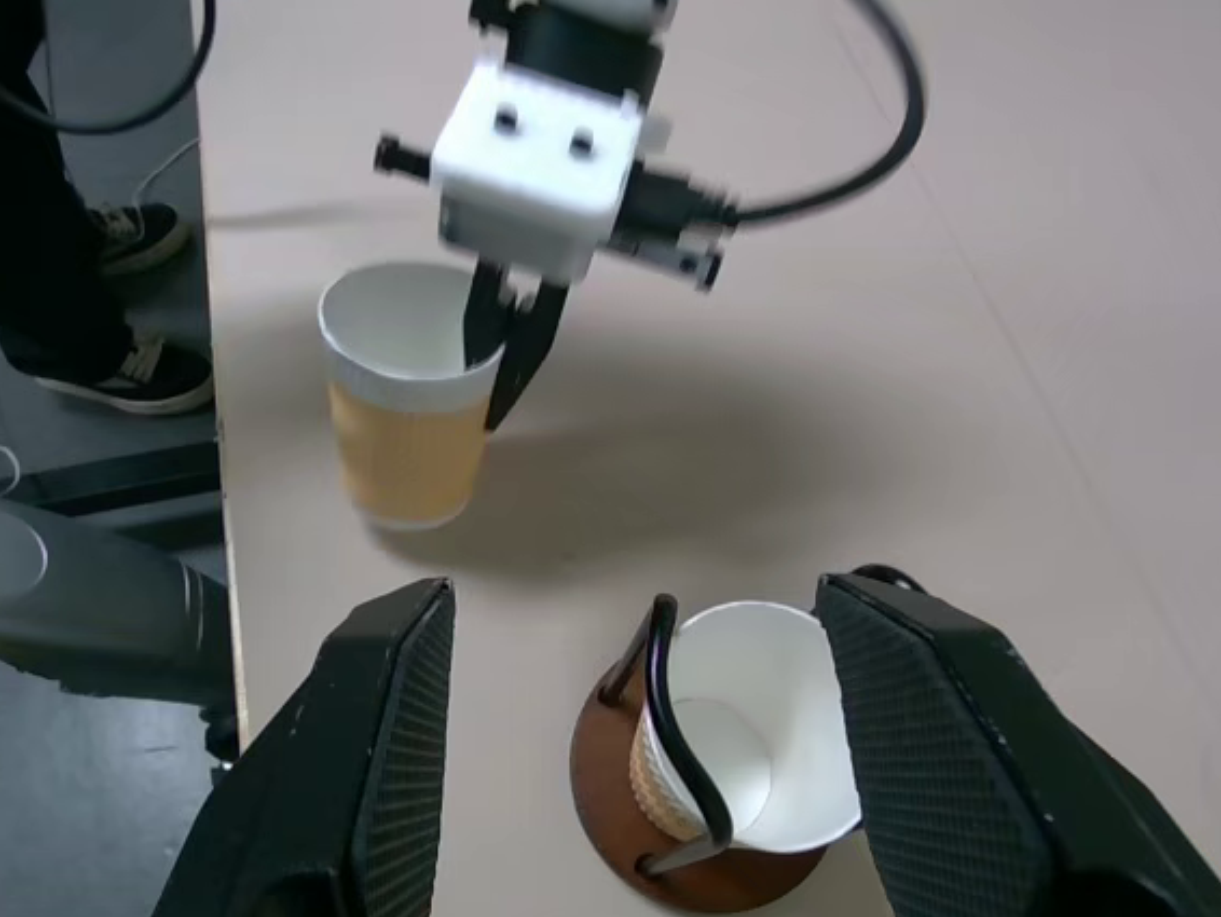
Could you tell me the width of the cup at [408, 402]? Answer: 2.3 inches
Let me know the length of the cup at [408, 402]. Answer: 4.0 inches
